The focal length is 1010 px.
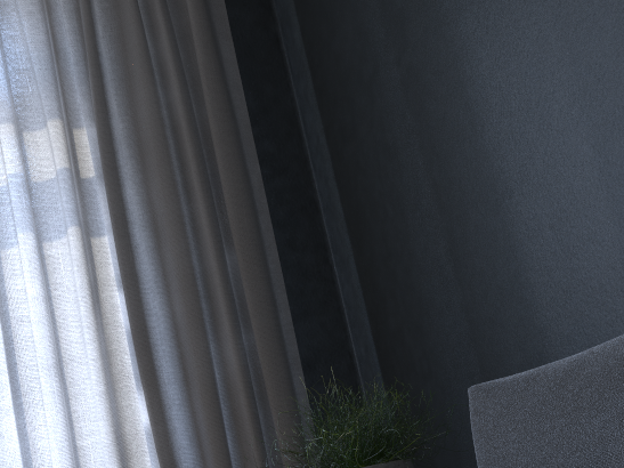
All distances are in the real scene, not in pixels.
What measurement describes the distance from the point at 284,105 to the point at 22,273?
112 cm

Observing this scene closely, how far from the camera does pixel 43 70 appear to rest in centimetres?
319

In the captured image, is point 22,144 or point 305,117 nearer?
point 22,144

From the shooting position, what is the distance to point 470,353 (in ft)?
8.20

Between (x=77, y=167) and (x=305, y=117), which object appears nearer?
(x=77, y=167)

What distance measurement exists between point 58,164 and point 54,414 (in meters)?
0.76

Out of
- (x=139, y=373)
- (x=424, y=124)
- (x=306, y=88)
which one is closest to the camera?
(x=424, y=124)

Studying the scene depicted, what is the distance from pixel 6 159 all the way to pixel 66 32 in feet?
1.55

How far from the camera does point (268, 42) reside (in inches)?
143

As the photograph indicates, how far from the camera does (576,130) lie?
1952 mm

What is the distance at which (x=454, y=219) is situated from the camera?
8.20 feet

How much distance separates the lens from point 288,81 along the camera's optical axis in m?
3.60

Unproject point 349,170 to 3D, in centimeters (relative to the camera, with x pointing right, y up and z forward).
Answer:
(12, 20, 316)

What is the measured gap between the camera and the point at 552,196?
2058 mm

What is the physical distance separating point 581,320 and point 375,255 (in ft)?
3.58

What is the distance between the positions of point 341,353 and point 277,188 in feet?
1.97

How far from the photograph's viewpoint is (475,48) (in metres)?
2.30

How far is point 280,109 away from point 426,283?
1.10 m

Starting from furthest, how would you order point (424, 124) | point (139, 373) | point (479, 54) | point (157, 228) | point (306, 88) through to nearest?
point (306, 88), point (157, 228), point (139, 373), point (424, 124), point (479, 54)

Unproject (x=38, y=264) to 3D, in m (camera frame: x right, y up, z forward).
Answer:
(-0.80, -0.09, 2.97)

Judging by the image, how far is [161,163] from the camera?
3.13 metres

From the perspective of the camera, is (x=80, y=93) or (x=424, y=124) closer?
(x=424, y=124)

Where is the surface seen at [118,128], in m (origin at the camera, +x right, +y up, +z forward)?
(-0.60, 0.32, 3.17)
